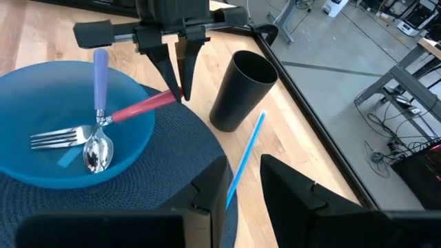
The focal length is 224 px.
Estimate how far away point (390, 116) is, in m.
2.559
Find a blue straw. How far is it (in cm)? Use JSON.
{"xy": [244, 161], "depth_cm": 37.5}
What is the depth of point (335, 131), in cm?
204.1
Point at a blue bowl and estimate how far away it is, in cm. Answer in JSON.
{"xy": [41, 97], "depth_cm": 27.2}
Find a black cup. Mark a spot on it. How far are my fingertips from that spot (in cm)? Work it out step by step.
Where the fingertips would meet: at (242, 163), depth: about 10.9 cm
Black cup: at (240, 87), depth: about 32.2 cm
Forward = object depth - fingertip depth = 32.2 - 10.9 = 21.3 cm
Right of the fingertips: about 1.8 cm
Down from the fingertips: about -7.2 cm
Distance = sqrt(forward^2 + right^2 + down^2) = sqrt(21.3^2 + 1.8^2 + (-7.2)^2) = 22.6 cm
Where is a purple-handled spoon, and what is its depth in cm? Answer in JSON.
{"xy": [97, 153], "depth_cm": 27.3}
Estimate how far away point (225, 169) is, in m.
0.088
